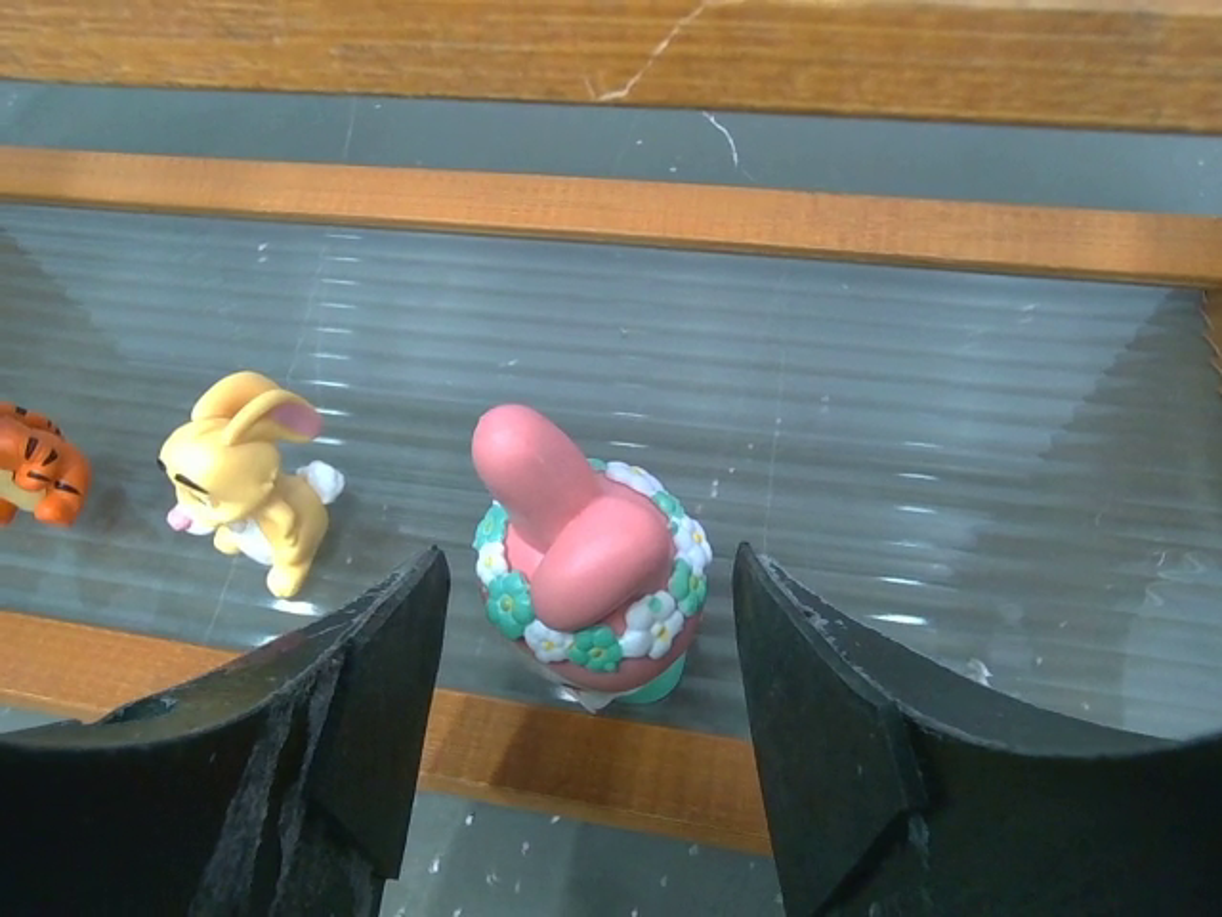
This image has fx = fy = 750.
Question: Give me the width of the pink-hooded plastic figurine at (592, 568), please. Report lengths in millimeters.
Answer: Around 43mm.

Question: Compare the depth of the pink-hooded plastic figurine at (592, 568) and the bunny at (264, 514). Which is farther?
Answer: The bunny.

